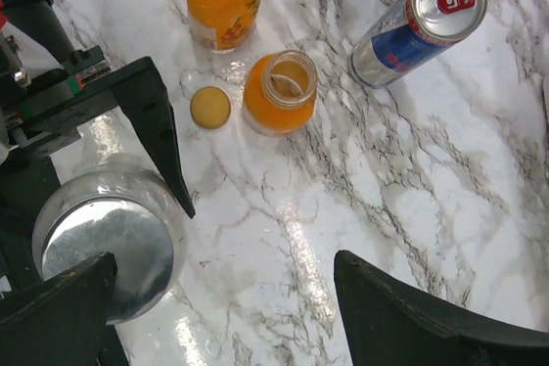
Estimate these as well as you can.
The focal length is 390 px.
**Taking image rows numbered from the top, is the row of the silver-grey lid near (113, 225) minus the row of the orange bottle near (223, 0) negative or positive?**
positive

**If the silver-grey lid near (113, 225) gets picked up only if it is not closer to the camera than the orange bottle near (223, 0), does the silver-grey lid near (113, 225) get picked up?**
no

**Is it correct to say that the orange bottle near (223, 0) sits farther from the camera than the silver-grey lid near (113, 225)?**
yes

**For a person standing opposite the camera and facing it, which side of the silver-grey lid near (113, 225) is the blue-and-silver drink can near (436, 13) on from their point of view, left or right?**
left

**Which edge should a side-to-side scan start from, left or right, if the silver-grey lid near (113, 225) is meant to come after the blue-and-silver drink can near (436, 13)?**
right

